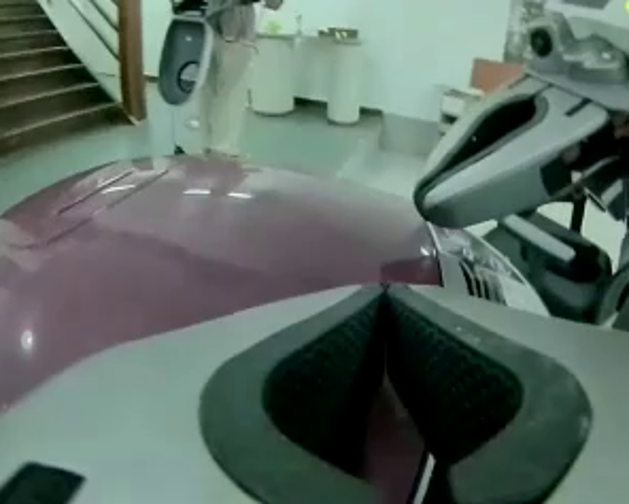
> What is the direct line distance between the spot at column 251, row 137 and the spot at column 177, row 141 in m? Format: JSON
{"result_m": 0.54}
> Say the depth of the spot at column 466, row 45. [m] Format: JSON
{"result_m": 2.17}
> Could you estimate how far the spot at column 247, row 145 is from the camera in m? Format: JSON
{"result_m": 2.17}
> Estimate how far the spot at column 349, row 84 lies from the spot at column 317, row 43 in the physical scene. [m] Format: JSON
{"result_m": 0.59}
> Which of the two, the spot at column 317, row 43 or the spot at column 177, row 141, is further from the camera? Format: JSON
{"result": "spot at column 317, row 43"}
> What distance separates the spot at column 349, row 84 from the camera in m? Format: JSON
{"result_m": 2.43}
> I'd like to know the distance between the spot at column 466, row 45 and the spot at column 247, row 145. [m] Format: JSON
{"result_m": 2.08}
